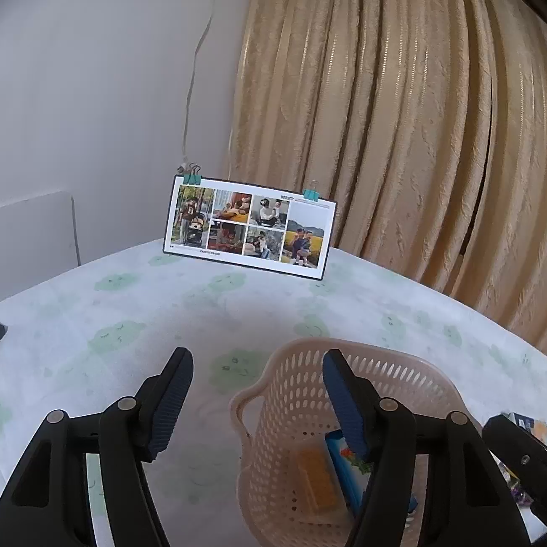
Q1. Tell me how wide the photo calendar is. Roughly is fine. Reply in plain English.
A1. 14 centimeters

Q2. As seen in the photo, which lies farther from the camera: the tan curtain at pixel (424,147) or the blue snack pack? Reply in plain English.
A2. Probably the tan curtain.

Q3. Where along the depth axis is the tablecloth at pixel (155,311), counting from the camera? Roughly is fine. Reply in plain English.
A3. 30 centimeters, roughly.

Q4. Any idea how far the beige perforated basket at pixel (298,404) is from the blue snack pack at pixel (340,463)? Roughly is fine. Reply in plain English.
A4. Close to 7 centimeters.

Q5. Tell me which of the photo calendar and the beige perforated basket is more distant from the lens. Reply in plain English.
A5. The photo calendar is deeper.

